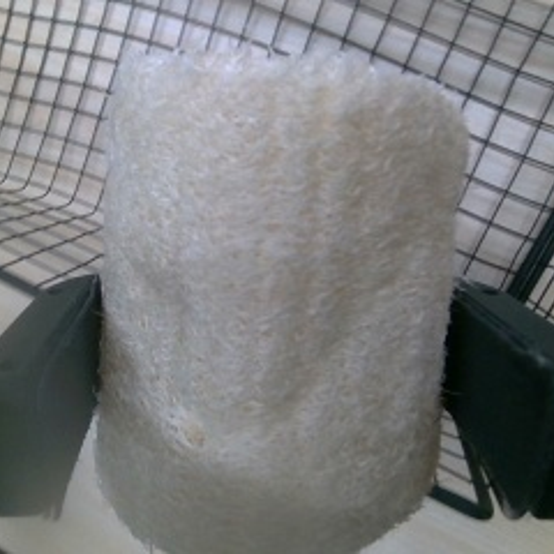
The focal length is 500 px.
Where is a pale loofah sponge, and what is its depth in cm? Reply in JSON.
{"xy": [275, 289], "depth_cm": 6.9}
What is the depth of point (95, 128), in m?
0.229
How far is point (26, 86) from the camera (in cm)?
23.8
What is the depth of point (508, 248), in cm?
18.4
